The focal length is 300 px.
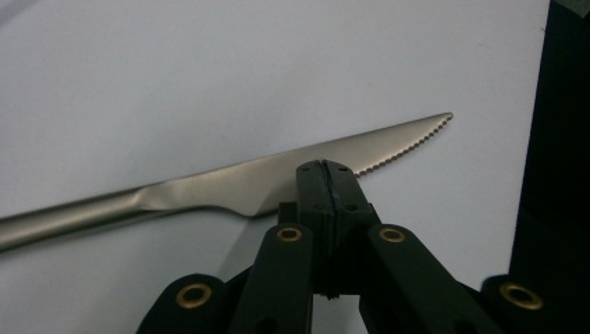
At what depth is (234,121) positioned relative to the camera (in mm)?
126

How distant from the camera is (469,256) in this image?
11.3cm

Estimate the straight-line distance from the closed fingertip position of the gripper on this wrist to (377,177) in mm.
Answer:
25

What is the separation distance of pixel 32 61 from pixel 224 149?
9.2cm

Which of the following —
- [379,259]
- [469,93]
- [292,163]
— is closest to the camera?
[379,259]

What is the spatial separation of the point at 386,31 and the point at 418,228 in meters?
0.104

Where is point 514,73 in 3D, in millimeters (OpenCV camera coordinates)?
(114, -49, 155)

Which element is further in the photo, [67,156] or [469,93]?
[469,93]

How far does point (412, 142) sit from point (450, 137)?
20 millimetres

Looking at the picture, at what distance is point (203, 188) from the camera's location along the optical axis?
0.356 ft

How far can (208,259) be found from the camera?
0.335 feet

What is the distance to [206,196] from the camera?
107 mm

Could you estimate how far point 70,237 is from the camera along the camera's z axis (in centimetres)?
10.0

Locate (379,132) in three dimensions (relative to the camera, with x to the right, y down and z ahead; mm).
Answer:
(36, -15, 128)

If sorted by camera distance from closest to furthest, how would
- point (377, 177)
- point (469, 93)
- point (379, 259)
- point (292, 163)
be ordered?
point (379, 259), point (292, 163), point (377, 177), point (469, 93)

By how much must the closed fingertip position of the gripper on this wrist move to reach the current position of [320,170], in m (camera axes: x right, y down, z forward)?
(-0.002, -0.006, -0.018)

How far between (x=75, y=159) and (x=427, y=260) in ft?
0.402

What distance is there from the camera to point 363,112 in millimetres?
135

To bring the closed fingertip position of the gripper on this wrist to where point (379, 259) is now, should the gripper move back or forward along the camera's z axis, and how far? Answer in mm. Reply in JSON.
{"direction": "back", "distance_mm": 50}

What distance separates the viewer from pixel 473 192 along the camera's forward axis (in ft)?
0.407

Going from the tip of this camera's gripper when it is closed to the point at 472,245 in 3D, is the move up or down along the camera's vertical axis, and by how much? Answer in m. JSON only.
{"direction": "down", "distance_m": 0.022}

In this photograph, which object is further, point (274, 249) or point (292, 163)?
point (292, 163)

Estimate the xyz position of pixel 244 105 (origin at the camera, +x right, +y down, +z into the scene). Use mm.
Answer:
(-22, -27, 130)

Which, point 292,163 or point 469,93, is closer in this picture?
point 292,163

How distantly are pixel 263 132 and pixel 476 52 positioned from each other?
4.86 inches

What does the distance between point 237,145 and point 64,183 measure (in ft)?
0.207

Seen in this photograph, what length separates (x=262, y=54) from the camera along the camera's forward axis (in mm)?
142
